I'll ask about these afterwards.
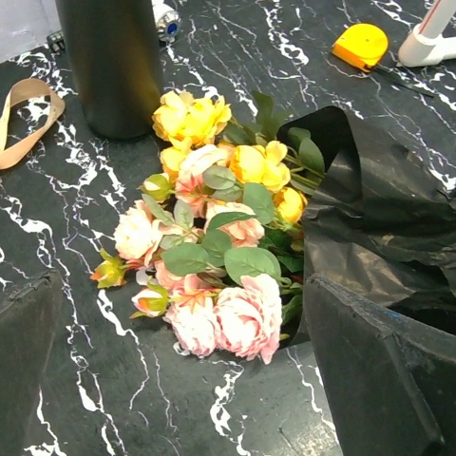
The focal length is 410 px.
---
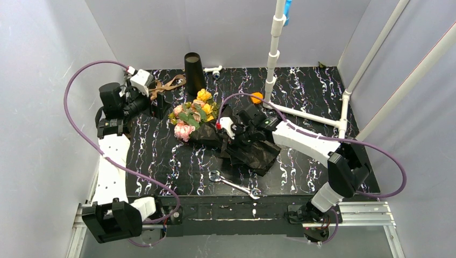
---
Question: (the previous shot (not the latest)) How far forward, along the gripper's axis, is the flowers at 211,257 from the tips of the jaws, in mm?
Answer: Looks like 143 millimeters.

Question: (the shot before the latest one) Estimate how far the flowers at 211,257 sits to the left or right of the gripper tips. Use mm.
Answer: About 24 millimeters to the right, I think.

